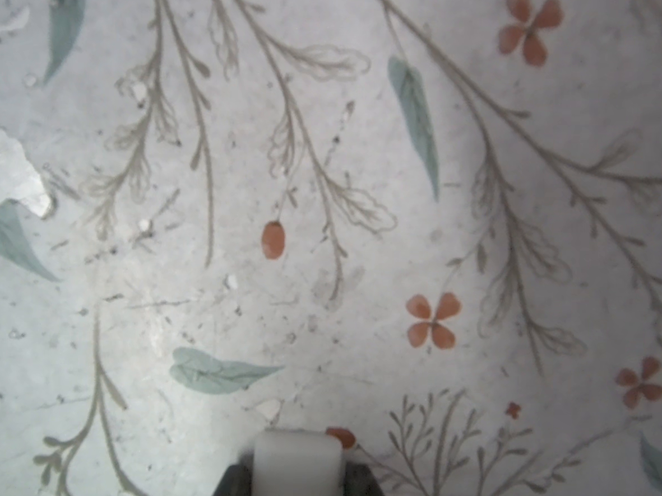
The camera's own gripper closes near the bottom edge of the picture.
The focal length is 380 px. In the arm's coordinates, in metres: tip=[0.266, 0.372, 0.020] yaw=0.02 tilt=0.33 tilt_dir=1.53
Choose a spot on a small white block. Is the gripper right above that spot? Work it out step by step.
Small white block: at (296, 459)
Going straight down, the gripper lands at: (300, 489)
Gap right in the image ≈ -0.001 m
Gap up in the image ≈ 0.008 m
Image right, in the arm's axes = (cos(yaw), sin(yaw)) = (cos(0.02), sin(0.02)) = (1.000, 0.020)
Image up, in the arm's axes = (-sin(yaw), cos(yaw)) = (-0.020, 1.000)
Move = gap right × image right + gap up × image up = -0.001 × (1.000, 0.020) + 0.008 × (-0.020, 1.000) = (-0.001, 0.008) m
Target = tip + move = (0.266, 0.372) + (-0.001, 0.008) = (0.265, 0.380) m
Length of the move = √((-0.001)² + 0.008²) = 0.008 m
Lined up (within 0.02 m)? 0.008 < 0.02, so yes
